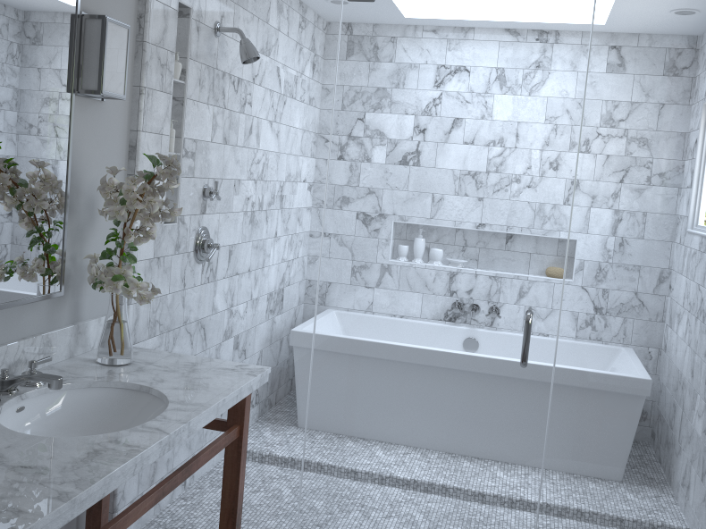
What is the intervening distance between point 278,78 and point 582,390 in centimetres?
369

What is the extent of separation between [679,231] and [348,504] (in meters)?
3.64

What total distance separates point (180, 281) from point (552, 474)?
293 centimetres

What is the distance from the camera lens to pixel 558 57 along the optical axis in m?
7.35

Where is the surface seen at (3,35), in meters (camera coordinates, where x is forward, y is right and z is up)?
(2.10, -0.95, 0.62)

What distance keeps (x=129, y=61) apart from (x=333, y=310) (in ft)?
13.8

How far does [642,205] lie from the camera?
6.82m

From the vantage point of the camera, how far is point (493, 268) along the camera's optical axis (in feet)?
22.1

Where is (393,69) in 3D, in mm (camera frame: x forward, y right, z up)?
(7551, 388, 1869)

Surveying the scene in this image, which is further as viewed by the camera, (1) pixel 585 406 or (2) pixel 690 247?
(2) pixel 690 247

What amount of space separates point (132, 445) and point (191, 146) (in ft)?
14.7

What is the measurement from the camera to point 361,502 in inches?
200

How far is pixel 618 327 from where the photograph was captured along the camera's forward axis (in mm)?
6498

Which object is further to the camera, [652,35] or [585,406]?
[652,35]

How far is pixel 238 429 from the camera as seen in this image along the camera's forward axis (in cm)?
264

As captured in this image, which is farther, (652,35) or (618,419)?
(652,35)

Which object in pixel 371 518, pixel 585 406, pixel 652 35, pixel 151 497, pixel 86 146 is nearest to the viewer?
pixel 151 497

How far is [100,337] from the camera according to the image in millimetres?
2601

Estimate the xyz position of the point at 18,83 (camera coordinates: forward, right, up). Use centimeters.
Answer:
(219, -94, 51)

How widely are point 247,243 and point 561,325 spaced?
8.60 feet

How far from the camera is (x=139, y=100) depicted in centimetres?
286

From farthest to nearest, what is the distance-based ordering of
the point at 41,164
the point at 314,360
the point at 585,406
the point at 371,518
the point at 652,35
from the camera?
1. the point at 652,35
2. the point at 314,360
3. the point at 585,406
4. the point at 371,518
5. the point at 41,164

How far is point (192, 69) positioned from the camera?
6.38m
